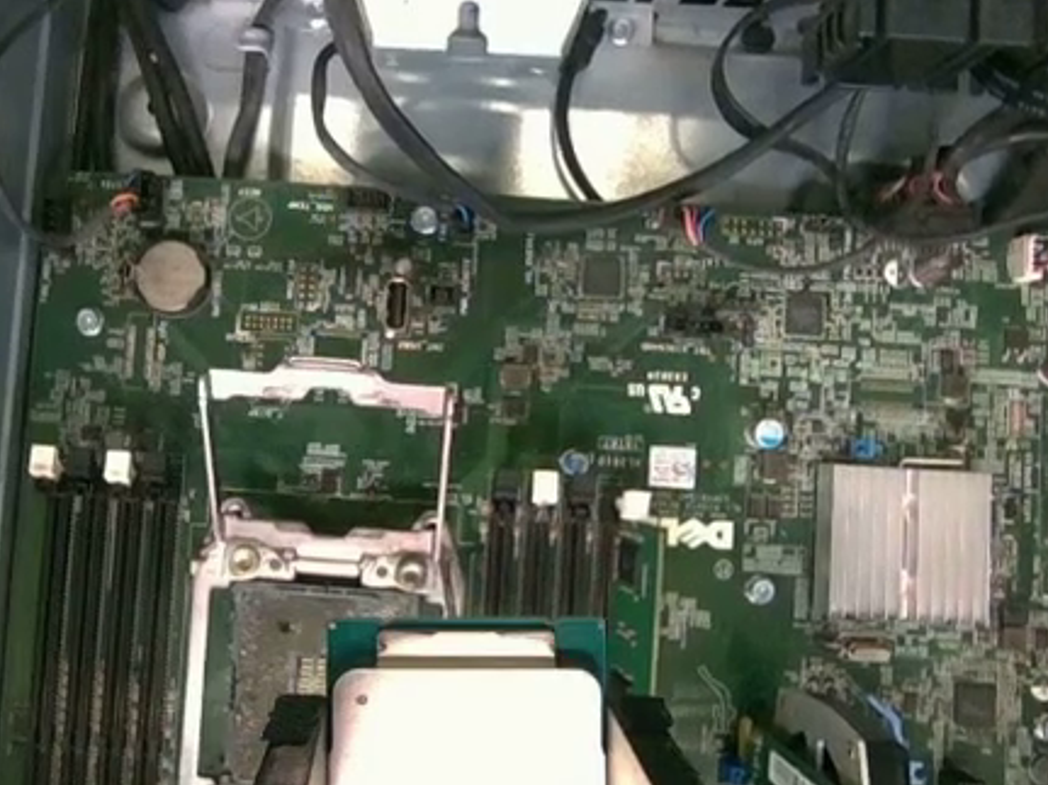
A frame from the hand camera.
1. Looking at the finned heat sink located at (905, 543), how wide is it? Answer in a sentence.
The breadth of the finned heat sink located at (905, 543) is about 4.6 cm.
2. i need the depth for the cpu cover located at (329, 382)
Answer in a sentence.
The distance from the camera to the cpu cover located at (329, 382) is 22.9 cm.
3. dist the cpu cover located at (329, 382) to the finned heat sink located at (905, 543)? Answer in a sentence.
The distance separating the cpu cover located at (329, 382) and the finned heat sink located at (905, 543) is roughly 16.2 cm.
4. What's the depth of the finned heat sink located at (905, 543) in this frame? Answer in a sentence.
Looking through the camera, the finned heat sink located at (905, 543) is about 25.9 cm away.
